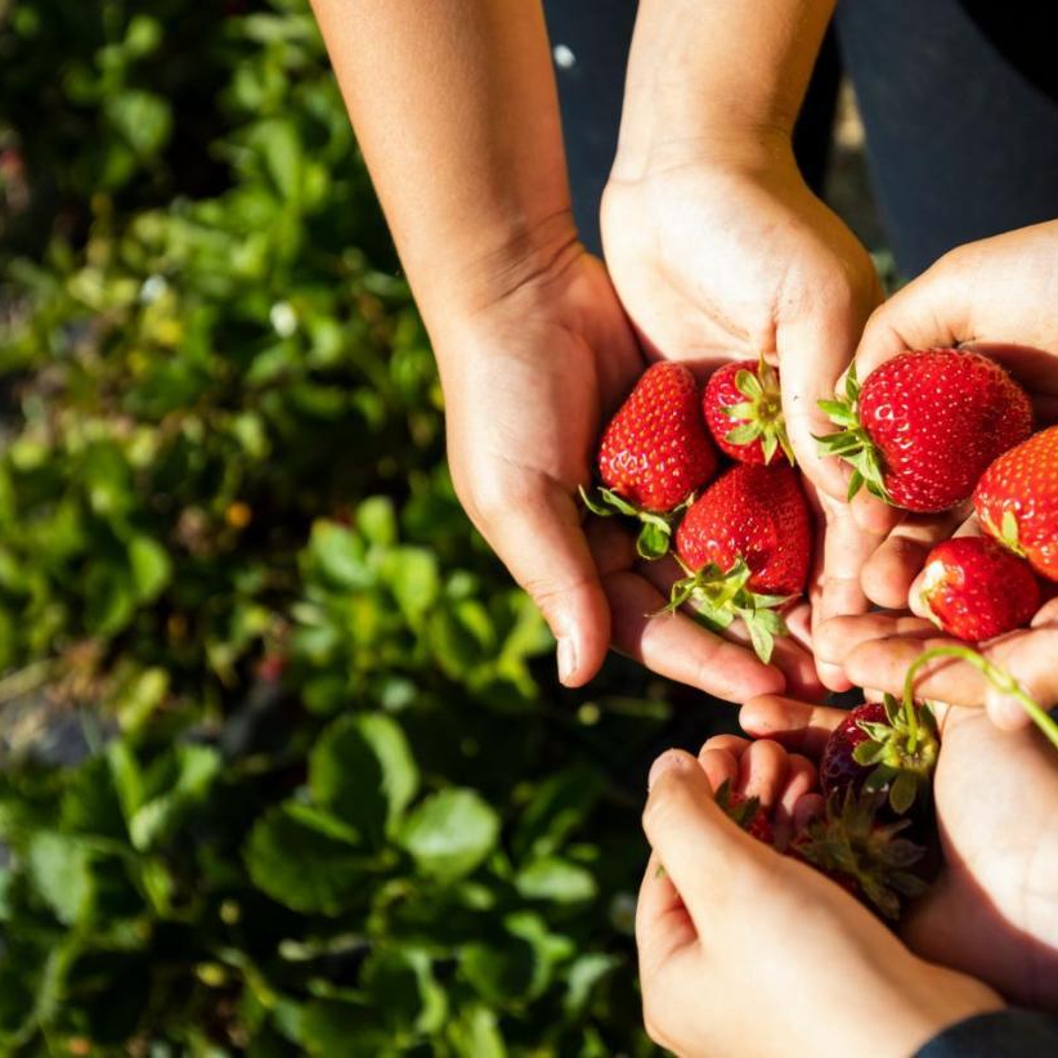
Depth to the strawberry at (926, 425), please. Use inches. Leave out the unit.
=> 18.9
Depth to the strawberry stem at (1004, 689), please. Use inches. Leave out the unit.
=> 17.1
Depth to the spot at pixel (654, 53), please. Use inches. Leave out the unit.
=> 21.6
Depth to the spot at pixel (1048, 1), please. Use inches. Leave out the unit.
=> 22.3
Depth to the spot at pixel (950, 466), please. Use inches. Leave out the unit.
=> 19.2
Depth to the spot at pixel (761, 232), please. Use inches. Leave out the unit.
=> 20.7
